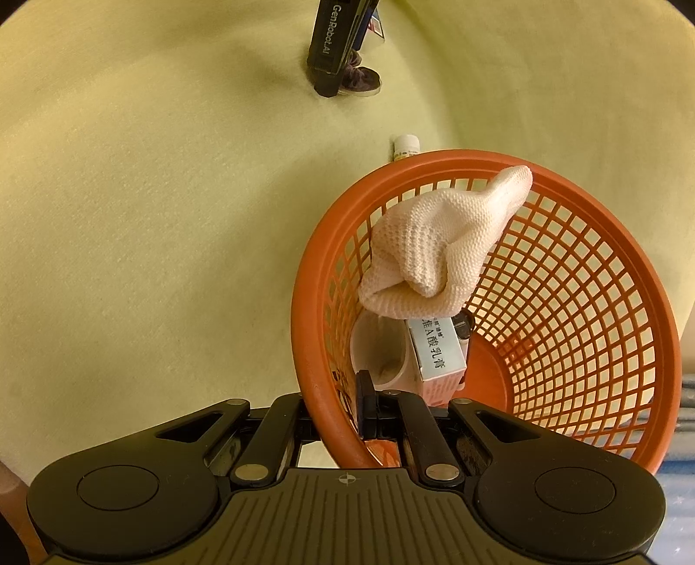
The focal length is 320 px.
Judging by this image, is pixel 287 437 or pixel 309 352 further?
pixel 309 352

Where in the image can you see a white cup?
(378,347)

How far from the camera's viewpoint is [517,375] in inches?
8.38

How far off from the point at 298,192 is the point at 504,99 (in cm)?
33.0

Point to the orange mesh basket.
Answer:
[313,278]

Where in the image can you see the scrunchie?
(362,80)

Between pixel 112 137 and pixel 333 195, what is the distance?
6.32 inches

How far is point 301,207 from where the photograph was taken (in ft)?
0.693

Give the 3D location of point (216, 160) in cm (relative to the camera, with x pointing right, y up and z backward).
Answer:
(-7.6, 7.9, -16.0)

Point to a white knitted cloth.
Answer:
(442, 243)

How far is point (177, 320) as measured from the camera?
0.150 metres

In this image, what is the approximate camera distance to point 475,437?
0.219 ft

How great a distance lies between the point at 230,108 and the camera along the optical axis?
0.531 ft

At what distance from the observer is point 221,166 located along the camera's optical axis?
0.163m

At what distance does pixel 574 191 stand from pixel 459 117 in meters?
0.315

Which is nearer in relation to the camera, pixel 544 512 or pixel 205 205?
pixel 544 512

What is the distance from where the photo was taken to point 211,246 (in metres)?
0.163

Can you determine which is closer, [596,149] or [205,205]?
[205,205]

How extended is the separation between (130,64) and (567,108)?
0.457 meters

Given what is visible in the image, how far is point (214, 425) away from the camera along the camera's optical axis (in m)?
0.071

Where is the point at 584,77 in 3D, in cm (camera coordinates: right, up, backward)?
(29.6, 28.2, -25.5)

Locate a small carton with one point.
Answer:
(436,352)
